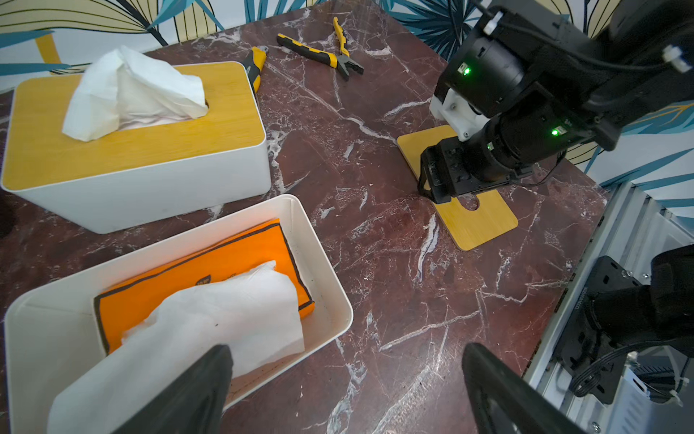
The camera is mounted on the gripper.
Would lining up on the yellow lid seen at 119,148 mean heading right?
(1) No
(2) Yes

(1)

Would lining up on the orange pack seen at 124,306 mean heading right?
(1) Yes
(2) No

(2)

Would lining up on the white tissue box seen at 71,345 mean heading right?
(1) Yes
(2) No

(2)

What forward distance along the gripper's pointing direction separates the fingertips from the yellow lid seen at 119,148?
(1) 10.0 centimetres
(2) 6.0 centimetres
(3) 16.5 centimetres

(3)

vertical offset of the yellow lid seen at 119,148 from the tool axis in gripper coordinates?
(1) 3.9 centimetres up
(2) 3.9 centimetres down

(1)

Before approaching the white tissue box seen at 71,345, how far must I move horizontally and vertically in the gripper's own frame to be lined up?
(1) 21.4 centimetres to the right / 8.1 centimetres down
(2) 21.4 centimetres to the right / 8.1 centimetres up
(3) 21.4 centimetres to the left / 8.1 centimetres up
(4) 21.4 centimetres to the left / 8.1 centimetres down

(4)

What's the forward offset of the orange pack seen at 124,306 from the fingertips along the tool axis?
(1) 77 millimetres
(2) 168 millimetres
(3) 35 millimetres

(1)

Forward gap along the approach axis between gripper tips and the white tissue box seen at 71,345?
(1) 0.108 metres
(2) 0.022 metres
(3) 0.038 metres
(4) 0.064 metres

(4)

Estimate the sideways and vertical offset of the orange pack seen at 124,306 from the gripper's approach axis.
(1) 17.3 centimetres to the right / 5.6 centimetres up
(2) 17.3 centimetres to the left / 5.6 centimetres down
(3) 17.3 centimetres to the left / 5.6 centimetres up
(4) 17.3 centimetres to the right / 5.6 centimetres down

(2)

